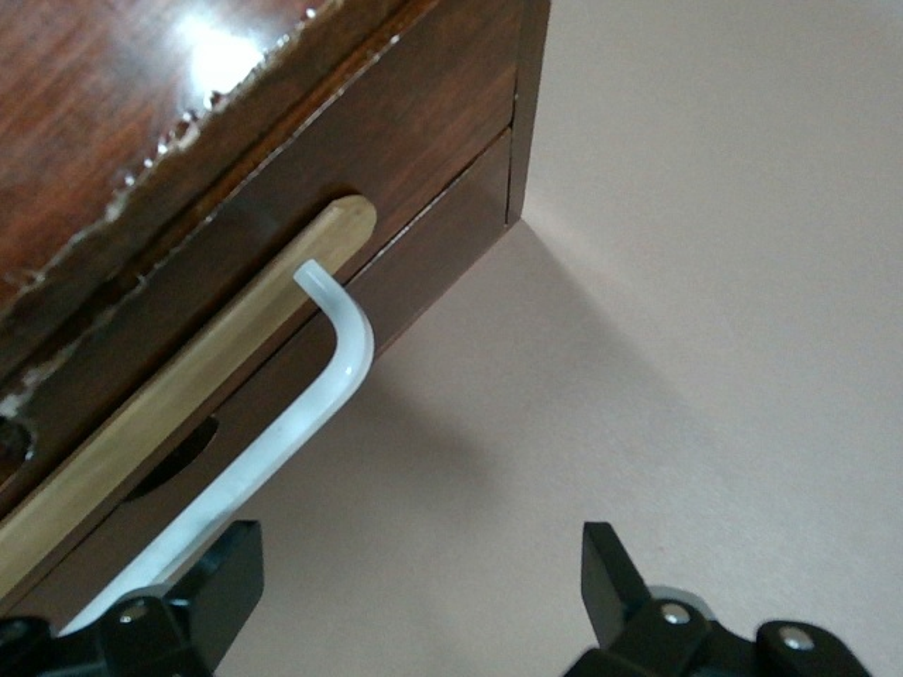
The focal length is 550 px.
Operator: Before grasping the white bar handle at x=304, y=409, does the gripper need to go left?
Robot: Yes.
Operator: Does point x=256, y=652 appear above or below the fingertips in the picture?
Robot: Below.
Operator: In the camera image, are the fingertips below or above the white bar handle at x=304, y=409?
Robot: Below.
